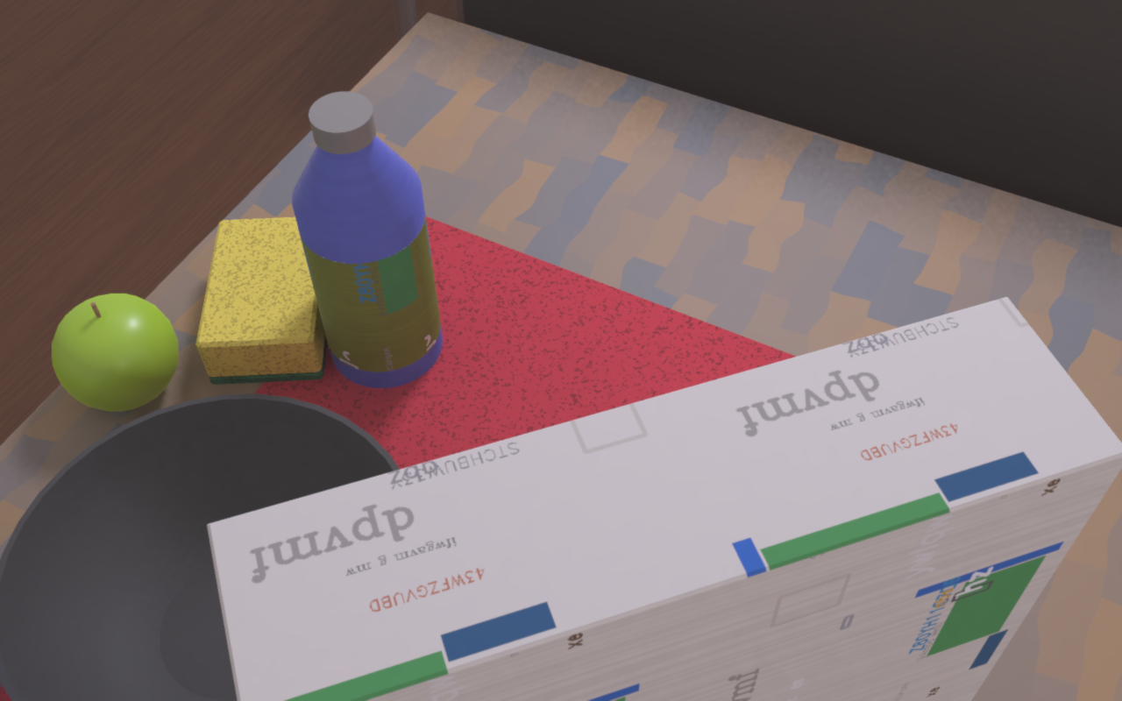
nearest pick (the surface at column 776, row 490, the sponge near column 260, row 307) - the surface at column 776, row 490
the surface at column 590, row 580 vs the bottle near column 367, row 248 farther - the bottle near column 367, row 248
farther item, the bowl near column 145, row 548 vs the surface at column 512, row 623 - the bowl near column 145, row 548
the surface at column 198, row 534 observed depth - 595 mm
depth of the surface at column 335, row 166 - 559 mm
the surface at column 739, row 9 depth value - 839 mm
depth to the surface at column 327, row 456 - 588 mm
